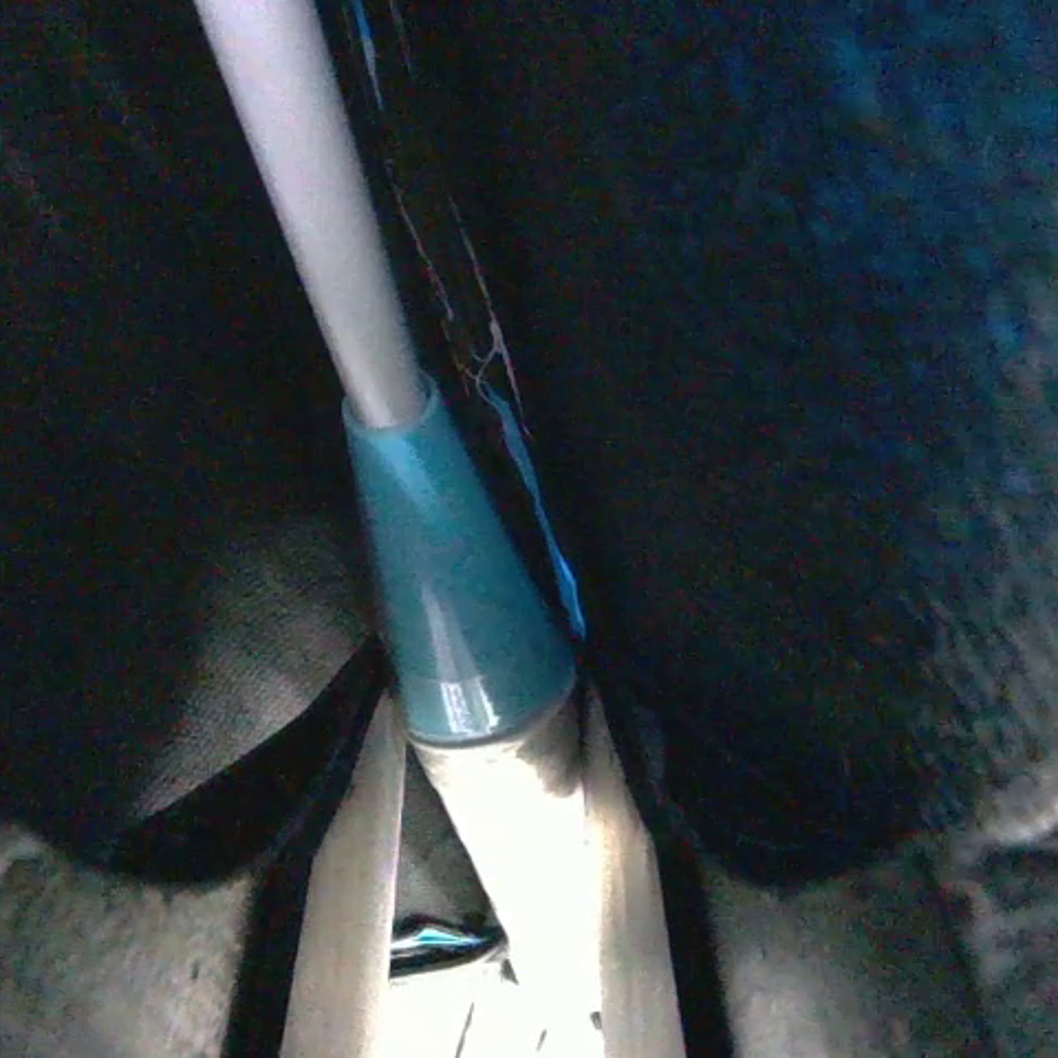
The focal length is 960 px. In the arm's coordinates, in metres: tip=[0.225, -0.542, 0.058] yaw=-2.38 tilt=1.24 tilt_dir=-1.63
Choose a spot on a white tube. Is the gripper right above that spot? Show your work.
White tube: pixel (265, 89)
Going straight down, the gripper lands at: (330, 629)
Offset right in the picture ≈ -0.058 m
Offset up in the picture ≈ 0.069 m
Picture right, in the arm's axes = (cos(yaw), sin(yaw)) = (cos(-2.38), sin(-2.38)) = (-0.724, -0.690)
Picture up, in the arm's axes = (-sin(yaw), cos(yaw)) = (0.690, -0.724)
Move = offset right · picture right + offset up · picture up = -0.058 · (-0.724, -0.690) + 0.069 · (0.690, -0.724) = (0.090, -0.010) m
Goal = tip + move = (0.225, -0.542) + (0.090, -0.010) = (0.315, -0.552) m
Distance to move = √(0.090² + (-0.010)²) = 0.091 m
Lined up (within 0.02 m)? 0.091 ≥ 0.02, so no
